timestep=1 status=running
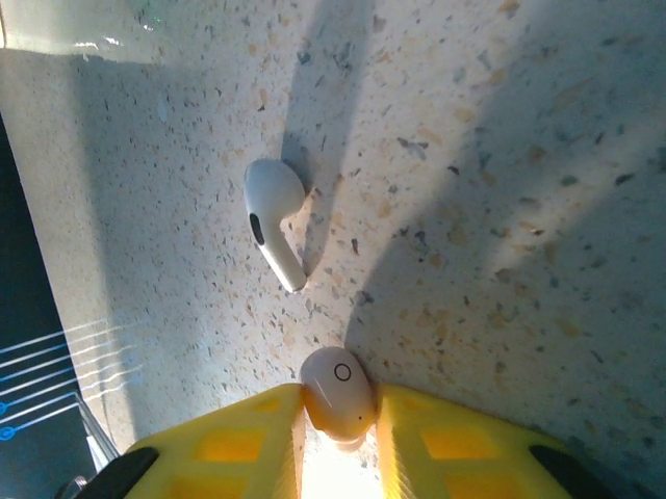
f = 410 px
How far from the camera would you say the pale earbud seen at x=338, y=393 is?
8.9 cm
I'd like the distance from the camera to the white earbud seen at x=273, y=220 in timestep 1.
9.1 cm
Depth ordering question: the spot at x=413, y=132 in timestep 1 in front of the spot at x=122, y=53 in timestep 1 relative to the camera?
Yes
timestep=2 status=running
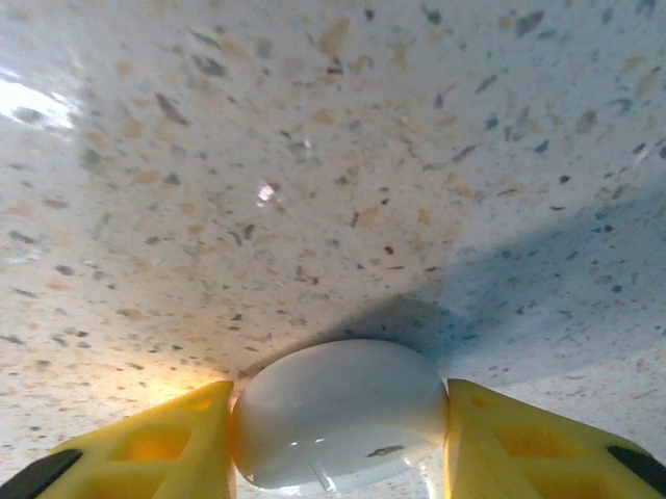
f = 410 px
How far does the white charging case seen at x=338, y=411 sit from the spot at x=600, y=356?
8.5 cm
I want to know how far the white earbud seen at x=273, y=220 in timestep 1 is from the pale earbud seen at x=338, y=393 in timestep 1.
4.1 cm
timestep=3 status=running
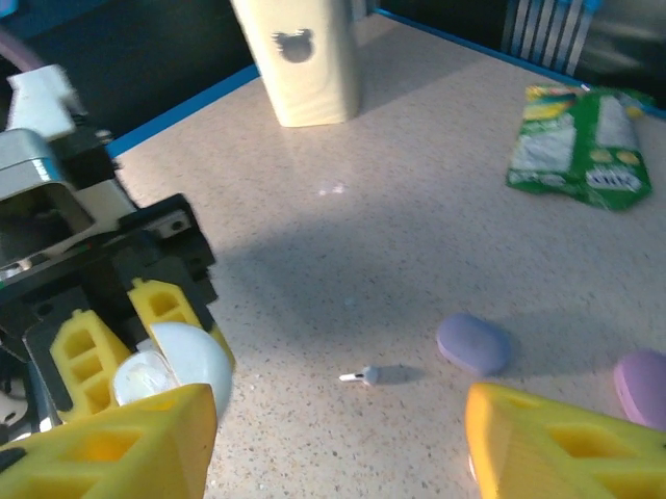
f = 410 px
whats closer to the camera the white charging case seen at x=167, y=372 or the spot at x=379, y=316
The white charging case seen at x=167, y=372
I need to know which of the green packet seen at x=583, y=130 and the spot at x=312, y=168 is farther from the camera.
The spot at x=312, y=168
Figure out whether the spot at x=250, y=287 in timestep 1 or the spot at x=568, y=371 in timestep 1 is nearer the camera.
The spot at x=568, y=371 in timestep 1
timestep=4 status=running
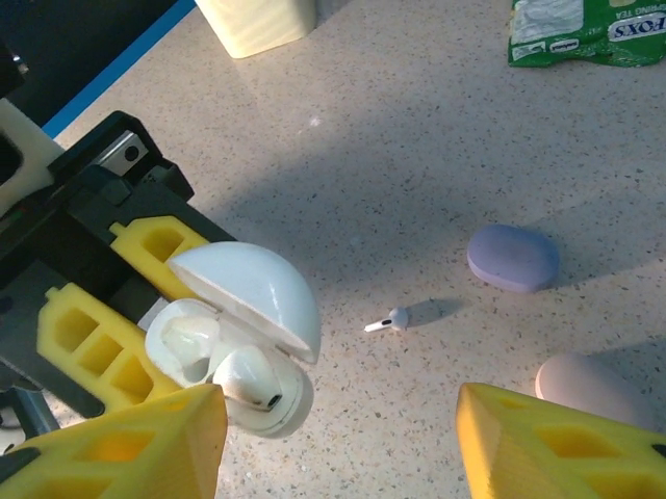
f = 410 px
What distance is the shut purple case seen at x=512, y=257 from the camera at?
27.2 cm
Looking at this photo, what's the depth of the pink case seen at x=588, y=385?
22.8 cm
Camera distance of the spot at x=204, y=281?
9.8 cm
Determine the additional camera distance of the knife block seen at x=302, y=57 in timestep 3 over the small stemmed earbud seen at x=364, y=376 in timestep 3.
15.7 cm
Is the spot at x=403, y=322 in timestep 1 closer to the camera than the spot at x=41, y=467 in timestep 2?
No
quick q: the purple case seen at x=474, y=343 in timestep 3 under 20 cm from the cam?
No
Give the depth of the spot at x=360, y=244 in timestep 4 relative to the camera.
34.0 cm
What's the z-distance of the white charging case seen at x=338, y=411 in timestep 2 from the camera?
7.4 cm
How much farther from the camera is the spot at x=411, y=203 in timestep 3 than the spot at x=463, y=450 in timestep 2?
38.6 cm
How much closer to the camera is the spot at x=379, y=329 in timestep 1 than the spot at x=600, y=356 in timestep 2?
2.4 cm
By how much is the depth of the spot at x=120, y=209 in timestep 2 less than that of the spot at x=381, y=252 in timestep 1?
2.7 cm
